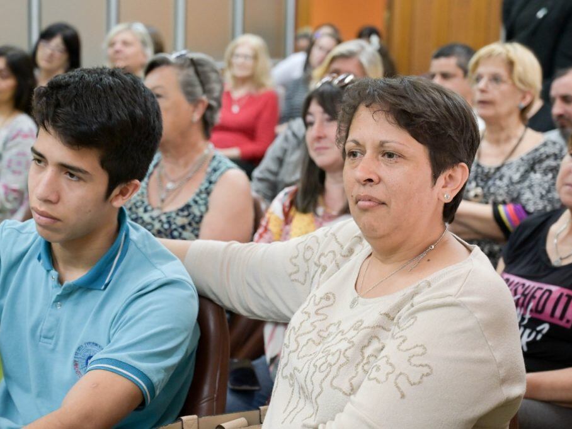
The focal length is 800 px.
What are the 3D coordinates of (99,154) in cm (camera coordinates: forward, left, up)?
(149, 35, 11)

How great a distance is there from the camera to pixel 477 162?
3.02 m

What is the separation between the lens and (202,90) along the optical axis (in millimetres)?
2706

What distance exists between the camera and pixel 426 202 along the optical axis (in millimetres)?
1328

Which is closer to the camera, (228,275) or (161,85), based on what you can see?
(228,275)

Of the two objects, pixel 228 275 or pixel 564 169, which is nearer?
pixel 228 275

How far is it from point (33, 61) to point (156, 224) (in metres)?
1.85

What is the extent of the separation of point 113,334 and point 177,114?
132 centimetres

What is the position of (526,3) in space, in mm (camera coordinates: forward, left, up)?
(5215, -1563, 1370)

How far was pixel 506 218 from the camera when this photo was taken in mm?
2697

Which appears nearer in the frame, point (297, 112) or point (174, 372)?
point (174, 372)

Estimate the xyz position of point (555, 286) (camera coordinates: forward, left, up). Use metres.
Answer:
(1.98, -0.66, -0.18)

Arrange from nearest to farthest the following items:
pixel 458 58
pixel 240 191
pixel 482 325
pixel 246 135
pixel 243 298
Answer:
pixel 482 325 < pixel 243 298 < pixel 240 191 < pixel 458 58 < pixel 246 135

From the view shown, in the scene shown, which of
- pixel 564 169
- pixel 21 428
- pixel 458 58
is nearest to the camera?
pixel 21 428

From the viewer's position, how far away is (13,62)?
147 inches

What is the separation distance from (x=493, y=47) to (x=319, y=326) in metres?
2.21

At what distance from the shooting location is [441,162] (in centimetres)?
132

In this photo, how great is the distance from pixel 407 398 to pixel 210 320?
541 mm

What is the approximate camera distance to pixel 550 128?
3.99m

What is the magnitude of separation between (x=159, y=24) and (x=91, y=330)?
6.24 meters

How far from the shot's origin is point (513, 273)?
2155 millimetres

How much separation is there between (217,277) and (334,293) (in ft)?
1.04

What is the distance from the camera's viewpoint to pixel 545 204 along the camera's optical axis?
272cm
